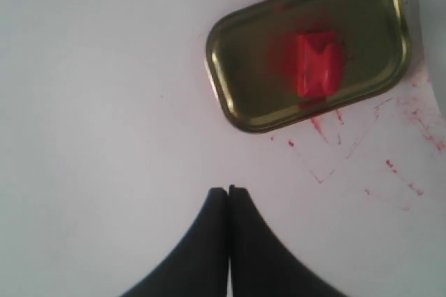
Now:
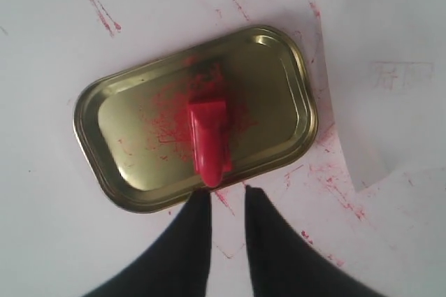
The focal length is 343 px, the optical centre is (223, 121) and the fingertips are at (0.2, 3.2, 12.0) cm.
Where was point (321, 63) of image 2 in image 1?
[415, 3]
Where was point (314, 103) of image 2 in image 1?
[408, 39]
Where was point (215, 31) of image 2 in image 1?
out of view
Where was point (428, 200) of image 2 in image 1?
out of view
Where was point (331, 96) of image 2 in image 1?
[422, 34]
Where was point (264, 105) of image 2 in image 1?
[362, 41]
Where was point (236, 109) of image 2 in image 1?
[338, 44]
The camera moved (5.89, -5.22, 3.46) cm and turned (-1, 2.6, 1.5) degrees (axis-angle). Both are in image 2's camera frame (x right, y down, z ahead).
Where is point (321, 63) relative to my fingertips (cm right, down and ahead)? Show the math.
Match in image 1: (415, 3)
Lens distortion: small
Without the rotation = (415, 3) rotated by (1, -2.6, -1.5) degrees = (393, -6)
Disparity in x = 393 - 321 = 72 px
Pixels from centre = 393 - 223 = 170 px
Depth = (focal length * move right - pixels from centre * move ahead) / disparity = (343 * 5.89 - 170 * 3.46) / 72 = (2020.27 - 588.2) / 72 = 1432.07 / 72 = 19.9 cm
Right of the camera = (x - centre x) * depth / focal length = (321 - 223) * 19.9 / 343 = 5.7 cm
Down from the camera = (y - centre y) * depth / focal length = (63 - 121) * 19.9 / 343 = -3.4 cm
From the fingertips = (right, down, depth) - fingertips = (5.7, -3.4, 19.9) - (0.2, 3.2, 12.0) = (5.5, -6.6, 7.9) cm
Would closing now pinch that exact spot? no
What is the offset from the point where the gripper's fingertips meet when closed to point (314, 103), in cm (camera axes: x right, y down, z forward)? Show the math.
Match in image 1: (408, 39)
Lens distortion: small
Without the rotation = (408, 39) rotated by (1, -2.6, -1.5) degrees = (387, 30)
Disparity in x = 387 - 314 = 73 px
Pixels from centre = 387 - 223 = 164 px
Depth = (focal length * move right - pixels from centre * move ahead) / disparity = (343 * 5.89 - 164 * 3.46) / 73 = (2020.27 - 567.44) / 73 = 1452.83 / 73 = 19.9 cm
Right of the camera = (x - centre x) * depth / focal length = (314 - 223) * 19.9 / 343 = 5.3 cm
Down from the camera = (y - centre y) * depth / focal length = (103 - 121) * 19.9 / 343 = -1.0 cm
From the fingertips = (right, down, depth) - fingertips = (5.3, -1.0, 19.9) - (0.2, 3.2, 12.0) = (5.1, -4.2, 7.9) cm
Would closing now pinch that exact spot? no
